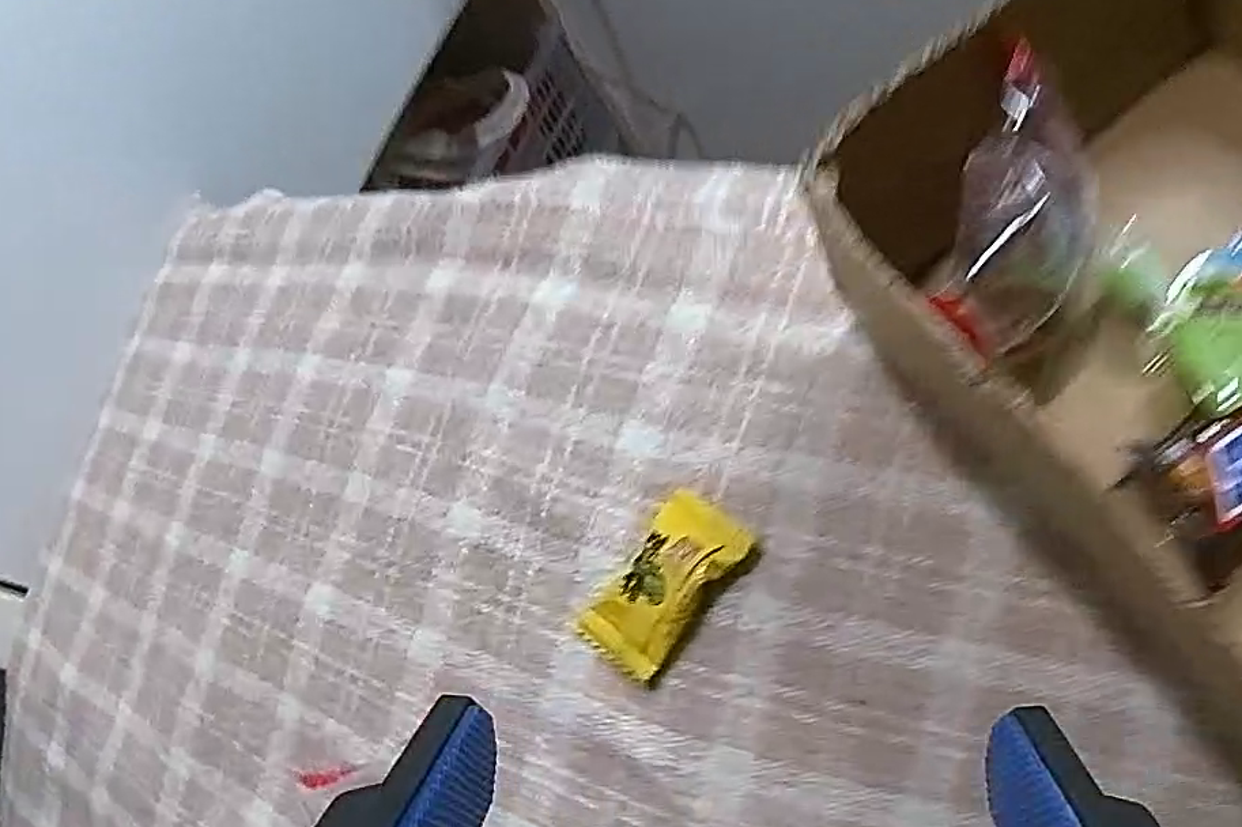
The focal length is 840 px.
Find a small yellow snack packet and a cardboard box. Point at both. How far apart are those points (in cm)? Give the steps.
Small yellow snack packet: pixel (642, 615), depth ≈ 20.8 cm
Cardboard box: pixel (1208, 45), depth ≈ 20.7 cm
Gap in the image plane ≈ 24.5 cm
Depth gap = 20.8 − 20.7 = 0.1 cm
Total distance = √(gap in the image plane² + depth gap²) = √(24.5² + 0.1²) = 24.5 cm
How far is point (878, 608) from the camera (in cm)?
19.9
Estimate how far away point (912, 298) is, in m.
0.148
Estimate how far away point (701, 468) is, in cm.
22.3
